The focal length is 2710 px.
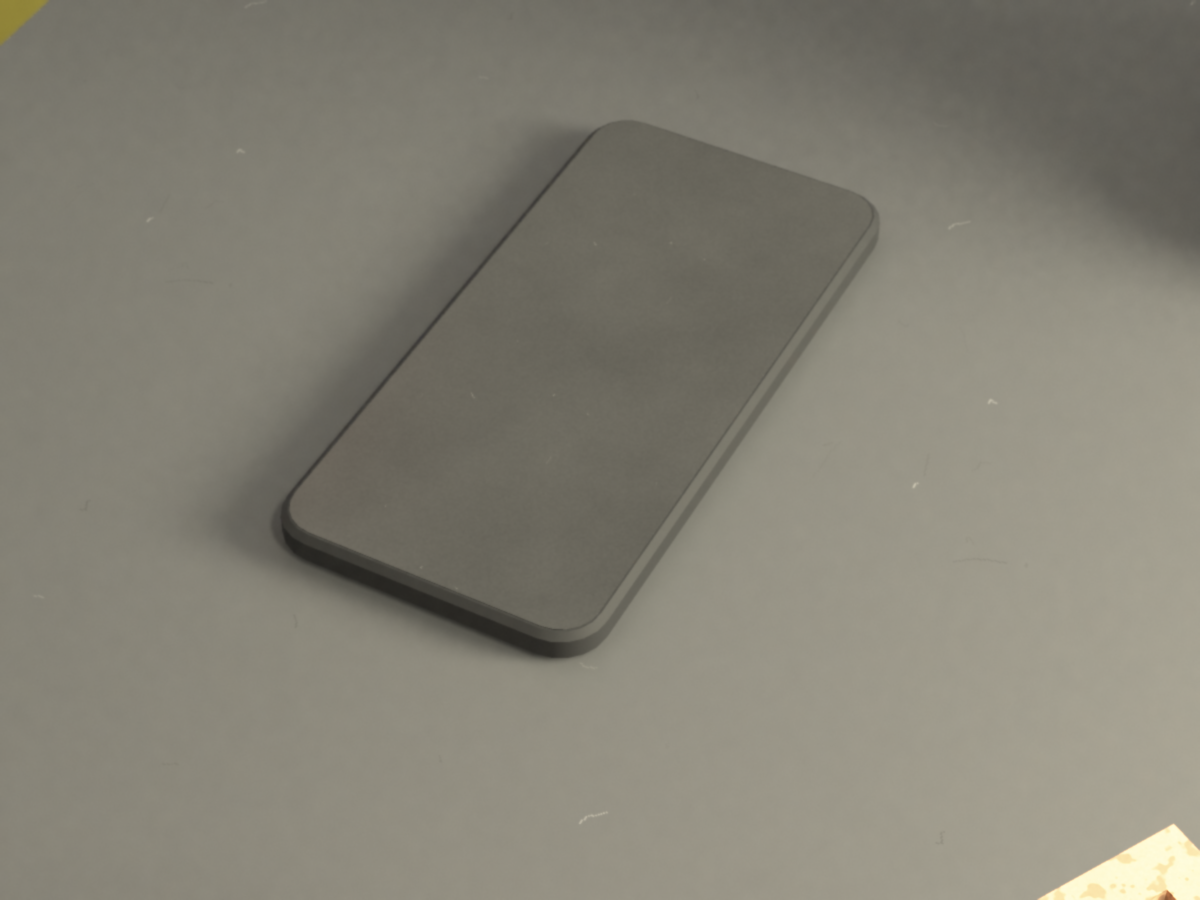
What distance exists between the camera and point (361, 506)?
0.57 metres

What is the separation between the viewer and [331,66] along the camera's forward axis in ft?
2.28

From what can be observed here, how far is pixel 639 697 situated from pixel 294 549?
8.2cm

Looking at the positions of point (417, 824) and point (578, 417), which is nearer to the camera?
point (417, 824)

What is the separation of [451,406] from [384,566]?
4.9 cm

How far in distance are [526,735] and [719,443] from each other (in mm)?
85

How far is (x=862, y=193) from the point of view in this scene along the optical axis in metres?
0.66

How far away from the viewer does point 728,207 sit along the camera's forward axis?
25.34 inches

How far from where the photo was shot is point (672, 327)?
614 millimetres

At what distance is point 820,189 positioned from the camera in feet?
2.13

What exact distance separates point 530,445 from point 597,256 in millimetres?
64

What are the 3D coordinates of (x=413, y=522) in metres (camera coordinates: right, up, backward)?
(-0.039, -0.015, -0.571)

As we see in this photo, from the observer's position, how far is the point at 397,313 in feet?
2.06

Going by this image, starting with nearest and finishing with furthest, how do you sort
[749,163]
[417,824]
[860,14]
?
1. [417,824]
2. [749,163]
3. [860,14]

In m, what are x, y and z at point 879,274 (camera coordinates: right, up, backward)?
(0.066, 0.041, -0.640)

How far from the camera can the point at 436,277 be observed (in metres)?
0.64

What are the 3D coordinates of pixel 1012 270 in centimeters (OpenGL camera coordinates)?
(9.7, 4.2, -64.1)

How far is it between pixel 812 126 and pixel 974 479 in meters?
0.13

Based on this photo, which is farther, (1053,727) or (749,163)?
(749,163)

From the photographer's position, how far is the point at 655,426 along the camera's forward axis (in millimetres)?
592

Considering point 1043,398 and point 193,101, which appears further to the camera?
point 193,101

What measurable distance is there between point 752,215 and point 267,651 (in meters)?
0.17

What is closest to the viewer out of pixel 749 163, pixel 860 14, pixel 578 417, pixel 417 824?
pixel 417 824
